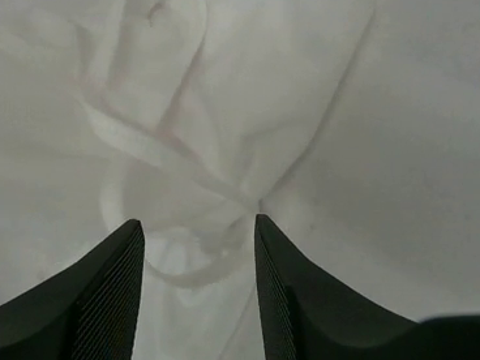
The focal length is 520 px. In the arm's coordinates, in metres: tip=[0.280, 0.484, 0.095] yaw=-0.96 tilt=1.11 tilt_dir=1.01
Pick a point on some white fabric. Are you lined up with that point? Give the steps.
White fabric: at (165, 106)
Where the gripper would land if lowered vertically: (308, 223)
Offset right in the image: about -0.059 m
Offset up in the image: about 0.052 m
Image right, in the arm's axes = (cos(yaw), sin(yaw)) = (cos(-0.96), sin(-0.96)) = (0.574, -0.819)
Image up, in the arm's axes = (-sin(yaw), cos(yaw)) = (0.819, 0.574)
Move = offset right * image right + offset up * image up = -0.059 * (0.574, -0.819) + 0.052 * (0.819, 0.574) = (0.009, 0.078) m
Goal = tip + move = (0.280, 0.484) + (0.009, 0.078) = (0.289, 0.562) m
Distance to move = sqrt(0.009^2 + 0.078^2) = 0.079 m
Lined up (within 0.02 m)? 0.079 >= 0.02, so no
